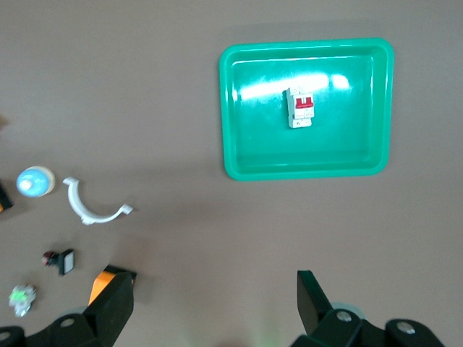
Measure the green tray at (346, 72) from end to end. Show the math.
Actual span ≈ 33.4 cm
Endpoints: (221, 113), (390, 105)
Apparent span = sqrt((390 - 221)^2 + (113 - 105)^2) = 169 px
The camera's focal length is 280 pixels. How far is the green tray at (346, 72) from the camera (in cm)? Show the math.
Distance from the camera = focal length * actual span / apparent span = 280 * 33.4 / 169 = 55.3 cm
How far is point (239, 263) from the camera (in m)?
0.640
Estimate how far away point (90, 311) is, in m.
0.114
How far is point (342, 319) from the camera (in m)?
0.101
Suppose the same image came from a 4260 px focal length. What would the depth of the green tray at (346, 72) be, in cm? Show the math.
Distance from the camera = focal length * actual span / apparent span = 4260 * 33.4 / 169 = 841.9 cm
